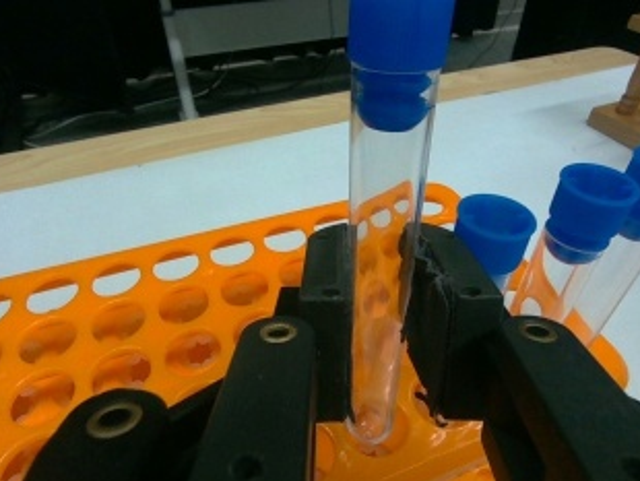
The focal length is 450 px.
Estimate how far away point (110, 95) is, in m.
1.477
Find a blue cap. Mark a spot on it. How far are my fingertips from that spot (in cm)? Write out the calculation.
Where the fingertips would meet: at (376, 278), depth ≈ 11.4 cm
Blue cap: at (494, 226), depth ≈ 7.9 cm
Ahead = object depth - fingertip depth = 7.9 - 11.4 = -3.5 cm
Right of the fingertips ≈ 1.8 cm
Down from the fingertips ≈ -1.1 cm
Total distance = sqrt(ahead^2 + right^2 + down^2) = sqrt((-3.5)^2 + 1.8^2 + (-1.1)^2) = 4.1 cm
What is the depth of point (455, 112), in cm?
38.8
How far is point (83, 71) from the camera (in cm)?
145.7
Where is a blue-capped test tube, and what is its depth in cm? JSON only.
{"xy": [397, 27], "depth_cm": 5.3}
